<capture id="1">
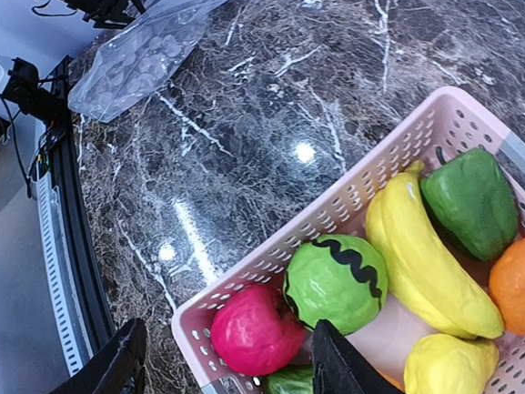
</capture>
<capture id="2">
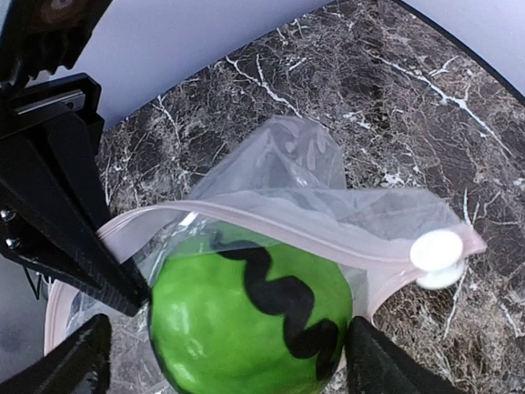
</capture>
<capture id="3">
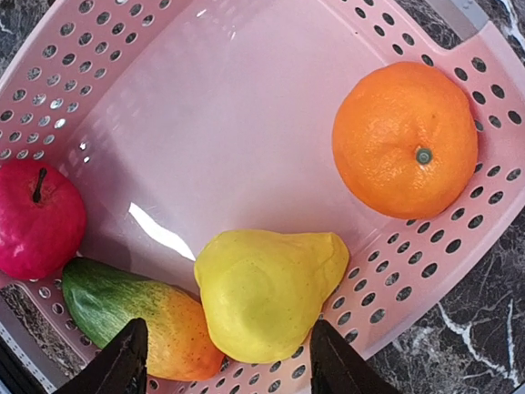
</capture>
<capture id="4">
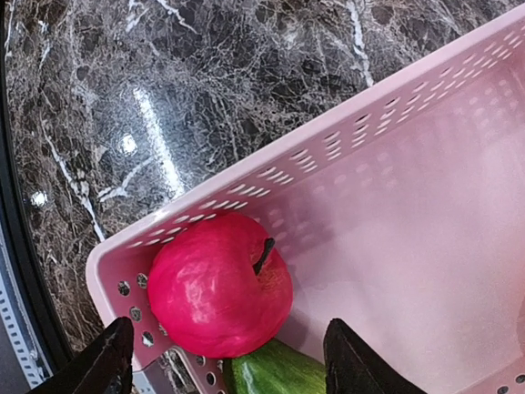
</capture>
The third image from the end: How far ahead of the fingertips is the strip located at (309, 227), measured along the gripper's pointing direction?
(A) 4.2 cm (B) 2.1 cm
B
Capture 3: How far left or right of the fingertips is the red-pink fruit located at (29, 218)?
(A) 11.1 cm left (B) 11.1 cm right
A
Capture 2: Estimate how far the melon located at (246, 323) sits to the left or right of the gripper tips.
0.5 cm right
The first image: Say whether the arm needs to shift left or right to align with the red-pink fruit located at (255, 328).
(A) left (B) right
B
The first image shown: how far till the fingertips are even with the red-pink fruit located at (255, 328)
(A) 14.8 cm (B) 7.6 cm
B
